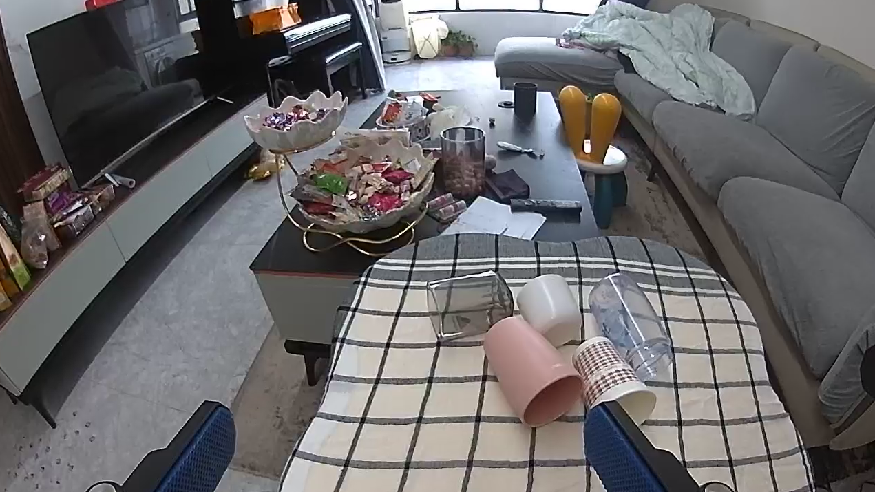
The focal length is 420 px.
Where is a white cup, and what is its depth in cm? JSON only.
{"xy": [549, 299], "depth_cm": 46.6}
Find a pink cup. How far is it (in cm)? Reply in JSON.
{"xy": [531, 378], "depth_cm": 38.5}
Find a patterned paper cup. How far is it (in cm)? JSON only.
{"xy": [610, 378], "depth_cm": 37.4}
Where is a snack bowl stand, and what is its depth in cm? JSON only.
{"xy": [359, 189], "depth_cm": 81.8}
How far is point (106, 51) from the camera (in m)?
1.288
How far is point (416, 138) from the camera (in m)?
1.136
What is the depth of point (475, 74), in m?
3.580
